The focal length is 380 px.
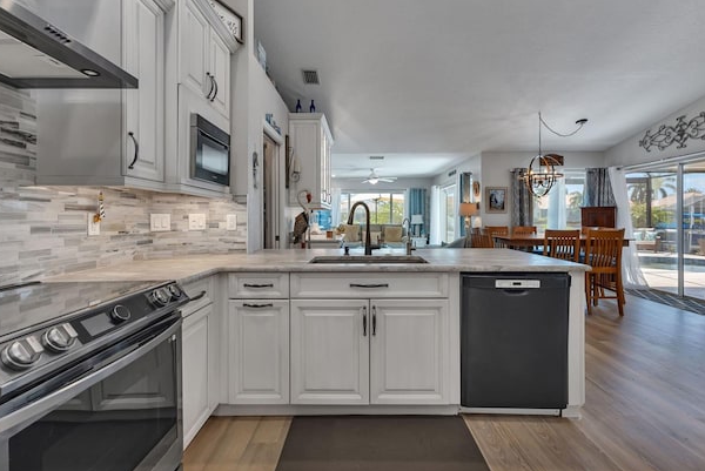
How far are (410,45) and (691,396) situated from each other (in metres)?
3.81

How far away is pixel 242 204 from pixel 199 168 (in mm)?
615

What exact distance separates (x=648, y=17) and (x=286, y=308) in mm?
4380

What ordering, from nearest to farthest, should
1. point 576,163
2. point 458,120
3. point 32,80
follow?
point 32,80 < point 458,120 < point 576,163

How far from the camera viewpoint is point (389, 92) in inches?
199

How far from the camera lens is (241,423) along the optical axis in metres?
2.16

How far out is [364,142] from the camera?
7128mm

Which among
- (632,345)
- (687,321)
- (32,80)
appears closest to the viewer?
(32,80)

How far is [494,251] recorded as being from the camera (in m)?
2.91

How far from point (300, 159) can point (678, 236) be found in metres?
5.70

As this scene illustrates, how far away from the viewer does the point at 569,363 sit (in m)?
2.10

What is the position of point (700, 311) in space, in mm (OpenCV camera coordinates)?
(4289, 937, 4643)

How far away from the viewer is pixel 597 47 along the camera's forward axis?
13.4ft

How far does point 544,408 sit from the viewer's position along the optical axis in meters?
2.13

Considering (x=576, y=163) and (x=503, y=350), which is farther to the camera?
(x=576, y=163)

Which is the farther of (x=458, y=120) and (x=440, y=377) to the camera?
(x=458, y=120)

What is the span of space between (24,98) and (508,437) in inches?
107

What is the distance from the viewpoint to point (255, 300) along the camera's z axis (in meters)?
2.13

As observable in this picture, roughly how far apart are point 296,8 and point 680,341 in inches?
185

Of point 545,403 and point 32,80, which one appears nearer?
point 32,80

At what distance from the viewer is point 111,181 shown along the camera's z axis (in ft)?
5.42

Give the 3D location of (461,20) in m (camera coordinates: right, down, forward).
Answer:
(1.06, -2.10, 3.67)

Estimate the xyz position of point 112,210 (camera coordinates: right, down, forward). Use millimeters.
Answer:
(-1295, -135, 2088)
